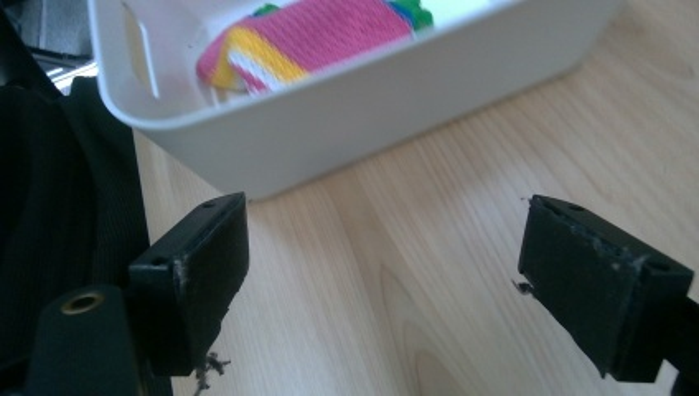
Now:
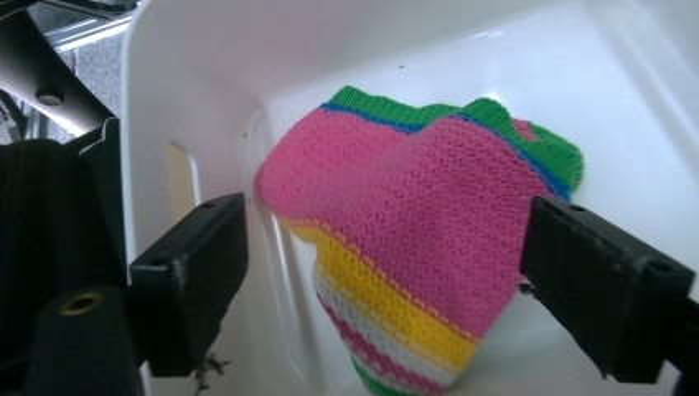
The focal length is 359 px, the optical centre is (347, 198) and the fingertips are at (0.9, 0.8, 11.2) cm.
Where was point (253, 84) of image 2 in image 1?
[195, 8]
